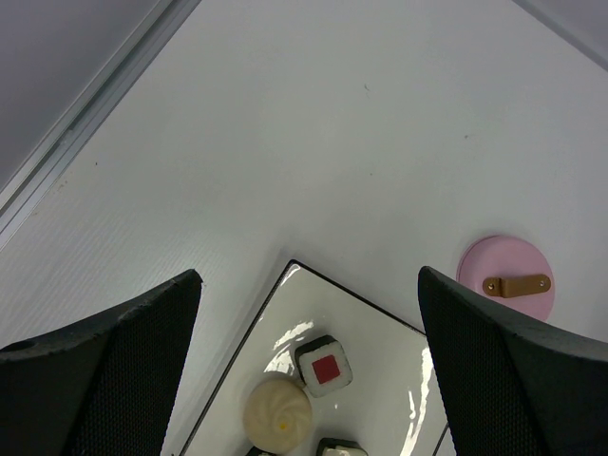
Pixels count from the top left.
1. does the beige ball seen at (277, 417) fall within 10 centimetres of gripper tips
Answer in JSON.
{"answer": false}
